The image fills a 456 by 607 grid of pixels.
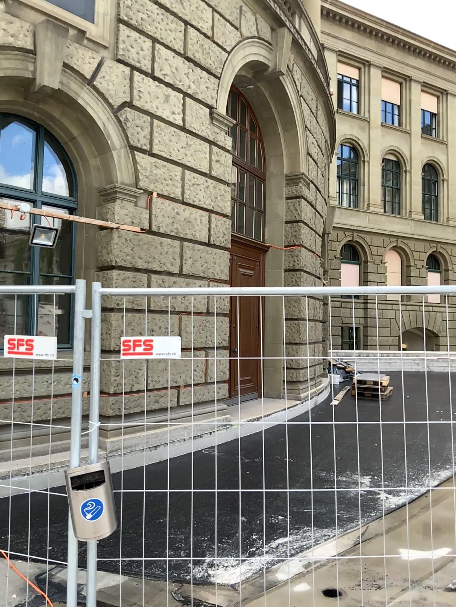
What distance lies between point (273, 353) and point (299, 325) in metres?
0.18

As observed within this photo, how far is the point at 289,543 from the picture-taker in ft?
13.0

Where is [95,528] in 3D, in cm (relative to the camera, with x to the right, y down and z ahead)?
(-54, 92, 206)

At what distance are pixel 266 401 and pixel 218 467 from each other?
37 cm

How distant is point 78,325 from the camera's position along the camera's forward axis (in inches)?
87.1

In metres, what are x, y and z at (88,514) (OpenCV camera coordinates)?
(-0.57, 0.85, 2.03)

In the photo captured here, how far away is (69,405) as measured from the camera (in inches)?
89.4

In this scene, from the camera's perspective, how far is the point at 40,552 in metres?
3.56

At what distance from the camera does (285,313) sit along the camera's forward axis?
2311 millimetres

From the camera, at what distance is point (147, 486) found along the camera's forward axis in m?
2.29

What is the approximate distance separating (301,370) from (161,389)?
0.64m

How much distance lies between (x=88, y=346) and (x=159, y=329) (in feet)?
1.06

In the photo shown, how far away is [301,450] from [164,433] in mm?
625

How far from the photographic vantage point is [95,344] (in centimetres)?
222

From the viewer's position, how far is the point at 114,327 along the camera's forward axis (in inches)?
91.3

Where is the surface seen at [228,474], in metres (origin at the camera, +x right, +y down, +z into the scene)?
(0.00, 0.78, 2.29)

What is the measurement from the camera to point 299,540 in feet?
13.2

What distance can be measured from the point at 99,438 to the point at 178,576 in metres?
1.66
